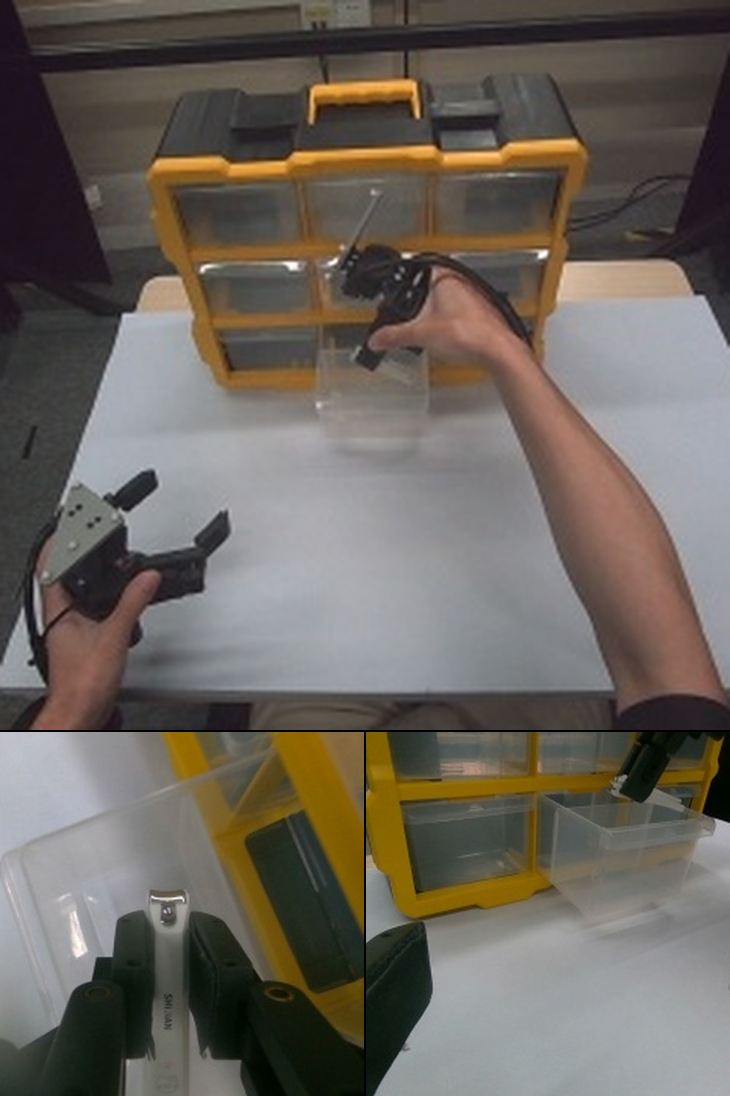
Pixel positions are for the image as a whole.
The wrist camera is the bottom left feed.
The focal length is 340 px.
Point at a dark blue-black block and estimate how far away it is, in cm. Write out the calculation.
Pixel: (307, 899)
Edge pixels: (272, 823), (346, 982)
Size in the image = sqrt((346 - 272)**2 + (982 - 823)**2) = 175 px
Physical size ~ 9.8 cm
Depth = focal length * physical size / size in the image = 340 * 9.8 / 175 = 19.0 cm
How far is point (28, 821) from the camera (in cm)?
23.0
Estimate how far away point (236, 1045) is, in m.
0.076
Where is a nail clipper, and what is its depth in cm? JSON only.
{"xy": [167, 967], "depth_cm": 8.7}
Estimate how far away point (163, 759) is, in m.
0.227
